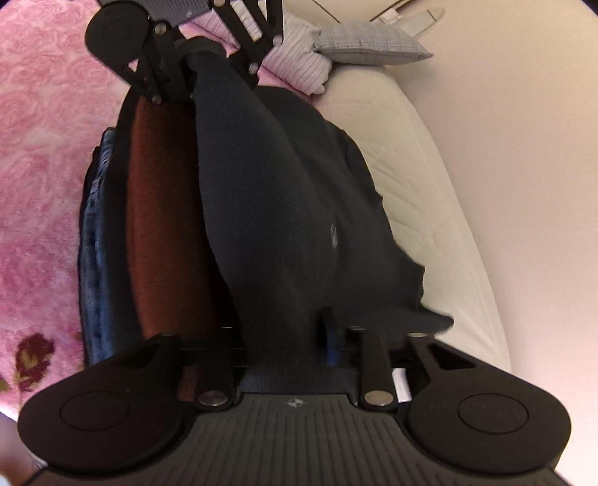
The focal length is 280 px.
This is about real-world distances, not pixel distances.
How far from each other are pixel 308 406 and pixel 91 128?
0.42 m

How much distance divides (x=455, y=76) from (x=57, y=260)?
1095mm

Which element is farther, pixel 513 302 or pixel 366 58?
pixel 366 58

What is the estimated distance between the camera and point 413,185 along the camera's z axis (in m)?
0.45

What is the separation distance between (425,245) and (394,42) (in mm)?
797

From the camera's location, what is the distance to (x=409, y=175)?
1.518ft

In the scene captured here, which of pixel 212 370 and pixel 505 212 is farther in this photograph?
pixel 505 212

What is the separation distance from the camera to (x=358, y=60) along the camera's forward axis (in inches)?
30.74

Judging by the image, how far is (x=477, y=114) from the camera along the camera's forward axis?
0.57 meters

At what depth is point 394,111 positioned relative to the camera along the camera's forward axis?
59.2 centimetres

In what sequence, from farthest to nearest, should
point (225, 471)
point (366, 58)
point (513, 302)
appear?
1. point (366, 58)
2. point (513, 302)
3. point (225, 471)

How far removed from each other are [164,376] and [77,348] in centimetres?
22.2

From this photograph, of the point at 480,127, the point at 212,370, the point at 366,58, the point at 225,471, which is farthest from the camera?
the point at 366,58

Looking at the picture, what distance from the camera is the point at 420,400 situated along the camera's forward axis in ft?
0.17

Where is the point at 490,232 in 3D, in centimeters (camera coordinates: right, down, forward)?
(37.8, -5.1, 45.0)

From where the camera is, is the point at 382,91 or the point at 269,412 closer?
the point at 269,412

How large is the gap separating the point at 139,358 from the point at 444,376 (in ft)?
0.28

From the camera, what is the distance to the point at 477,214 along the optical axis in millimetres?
488

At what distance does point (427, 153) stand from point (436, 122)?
28.4 cm

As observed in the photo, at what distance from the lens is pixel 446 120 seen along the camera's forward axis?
2.132 ft

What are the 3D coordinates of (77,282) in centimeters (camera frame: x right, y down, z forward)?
(-21.7, 2.4, 21.3)

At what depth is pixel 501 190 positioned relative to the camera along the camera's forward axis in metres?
0.46

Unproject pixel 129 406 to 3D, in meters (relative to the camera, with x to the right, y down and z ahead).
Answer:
(-0.036, 0.032, 0.046)
